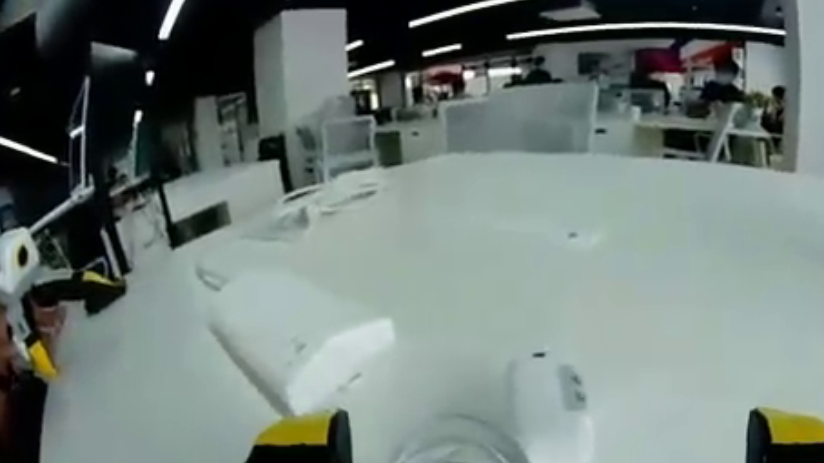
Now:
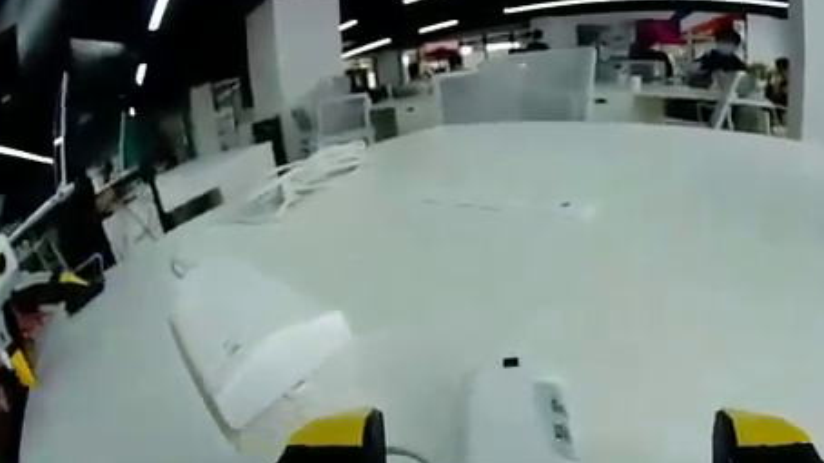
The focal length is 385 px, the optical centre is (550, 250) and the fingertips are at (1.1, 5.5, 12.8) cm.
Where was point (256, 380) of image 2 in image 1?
[319, 374]
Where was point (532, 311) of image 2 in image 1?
[552, 319]
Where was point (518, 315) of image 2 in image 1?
[539, 322]
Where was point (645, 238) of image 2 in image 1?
[647, 263]
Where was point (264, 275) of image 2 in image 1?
[311, 287]
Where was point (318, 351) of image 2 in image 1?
[368, 350]
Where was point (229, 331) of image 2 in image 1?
[287, 333]
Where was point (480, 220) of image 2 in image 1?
[502, 245]
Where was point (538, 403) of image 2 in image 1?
[562, 379]
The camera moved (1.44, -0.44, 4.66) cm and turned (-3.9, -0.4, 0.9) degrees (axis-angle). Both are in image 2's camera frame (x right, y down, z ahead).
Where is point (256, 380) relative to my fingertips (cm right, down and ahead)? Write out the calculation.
In image 1: (319, 374)
Lens distortion: too large to triangulate
Depth ≈ 13.9 cm
Right of the camera ≈ -14.3 cm
Down from the camera ≈ 6.3 cm
Offset = (right, down, depth) − fingertips = (-14.3, 6.3, 13.9) − (1.1, 5.5, 12.8) = (-15.4, 0.8, 1.1) cm
Would the fingertips close on that exact spot? no
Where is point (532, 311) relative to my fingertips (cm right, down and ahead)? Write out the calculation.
In image 1: (552, 319)
Lens distortion: small
Corrected for the turn = (552, 319) rotated by (3.9, 0.4, -0.9) degrees = (556, 292)
Disparity in x = 556 − 532 = 24 px
Pixels from centre = 556 − 550 = 6 px
Depth = (focal length × move right − pixels from centre × move ahead) ÷ disparity = (385 × 1.44 − 6 × 4.66) ÷ 24 = (554.4 − 27.96) ÷ 24 = 526.44 ÷ 24 = 21.9 cm
Right of the camera = (x − centre x) × depth ÷ focal length = (532 − 550) × 21.9 ÷ 385 = -1.0 cm
Down from the camera = (y − centre y) × depth ÷ focal length = (311 − 250) × 21.9 ÷ 385 = 3.5 cm
Offset = (right, down, depth) − fingertips = (-1.0, 3.5, 21.9) − (1.1, 5.5, 12.8) = (-2.1, -2.0, 9.1) cm
Would the fingertips close on that exact spot? no
